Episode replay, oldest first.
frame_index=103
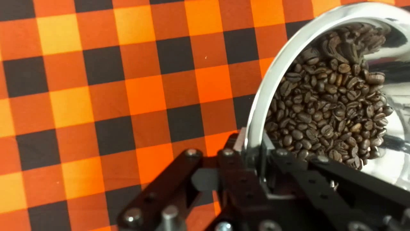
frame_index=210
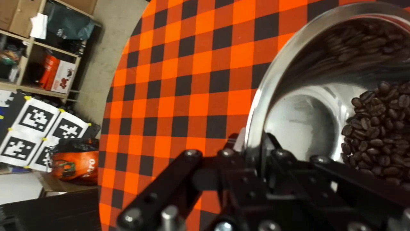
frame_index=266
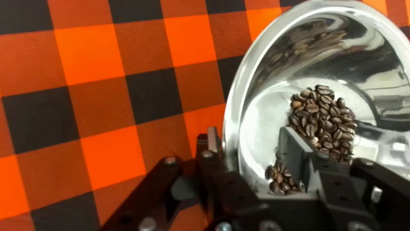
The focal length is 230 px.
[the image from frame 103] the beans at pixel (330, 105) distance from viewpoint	211 millimetres.
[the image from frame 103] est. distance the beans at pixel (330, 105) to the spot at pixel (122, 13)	237 millimetres.
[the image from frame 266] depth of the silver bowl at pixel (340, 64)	211 millimetres.
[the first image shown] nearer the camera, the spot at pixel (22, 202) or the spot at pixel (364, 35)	The spot at pixel (364, 35).
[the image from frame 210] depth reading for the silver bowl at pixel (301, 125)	217 millimetres.
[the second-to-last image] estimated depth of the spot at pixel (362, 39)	171 millimetres.
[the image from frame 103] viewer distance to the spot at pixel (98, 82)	261 millimetres.
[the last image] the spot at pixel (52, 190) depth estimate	168 millimetres.
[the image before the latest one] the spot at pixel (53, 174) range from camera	1665 millimetres.
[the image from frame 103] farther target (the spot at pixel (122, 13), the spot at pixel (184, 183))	The spot at pixel (122, 13).
